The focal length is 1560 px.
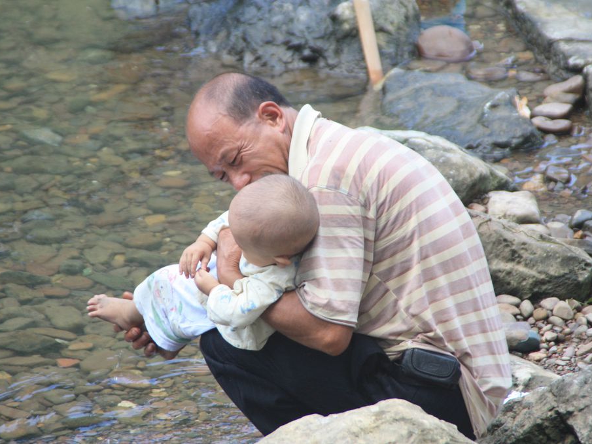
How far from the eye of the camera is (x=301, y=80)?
13009mm

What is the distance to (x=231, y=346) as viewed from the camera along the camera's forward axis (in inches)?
176

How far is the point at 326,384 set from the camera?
166 inches

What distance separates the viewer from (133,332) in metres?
5.18

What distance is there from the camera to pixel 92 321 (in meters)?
7.53

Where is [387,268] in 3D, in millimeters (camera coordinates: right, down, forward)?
(236, 120, 4021)

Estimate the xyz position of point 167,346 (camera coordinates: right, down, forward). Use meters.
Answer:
(-0.41, 0.40, 5.02)

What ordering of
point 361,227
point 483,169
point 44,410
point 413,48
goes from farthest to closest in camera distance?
point 413,48, point 483,169, point 44,410, point 361,227

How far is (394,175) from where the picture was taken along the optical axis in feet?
12.9

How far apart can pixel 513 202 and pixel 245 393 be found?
4049 millimetres

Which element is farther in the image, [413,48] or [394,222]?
[413,48]

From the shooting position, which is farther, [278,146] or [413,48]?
[413,48]

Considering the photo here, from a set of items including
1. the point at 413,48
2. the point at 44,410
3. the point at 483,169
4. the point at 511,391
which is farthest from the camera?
the point at 413,48

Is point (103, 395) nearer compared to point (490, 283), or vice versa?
point (490, 283)

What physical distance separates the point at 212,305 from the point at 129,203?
556cm

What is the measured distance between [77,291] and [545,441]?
4.60m

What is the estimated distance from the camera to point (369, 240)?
392 centimetres

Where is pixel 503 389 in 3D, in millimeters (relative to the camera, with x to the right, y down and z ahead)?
(551, 445, 4149)

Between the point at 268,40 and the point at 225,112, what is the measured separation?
948cm

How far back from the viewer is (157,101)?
1211cm

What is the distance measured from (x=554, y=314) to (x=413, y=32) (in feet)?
24.2

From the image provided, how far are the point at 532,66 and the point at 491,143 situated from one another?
239 centimetres

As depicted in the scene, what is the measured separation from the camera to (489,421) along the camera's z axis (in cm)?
422
